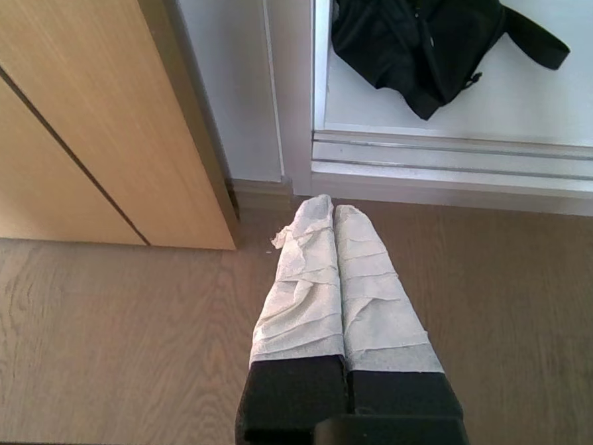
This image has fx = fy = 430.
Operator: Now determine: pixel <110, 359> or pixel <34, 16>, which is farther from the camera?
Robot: Pixel <110, 359>
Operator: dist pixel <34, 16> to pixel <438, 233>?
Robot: 0.648 metres
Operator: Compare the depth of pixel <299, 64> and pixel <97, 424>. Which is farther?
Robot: Pixel <97, 424>
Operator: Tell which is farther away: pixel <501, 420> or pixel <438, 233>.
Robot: Pixel <438, 233>
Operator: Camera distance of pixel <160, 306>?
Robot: 0.704 metres
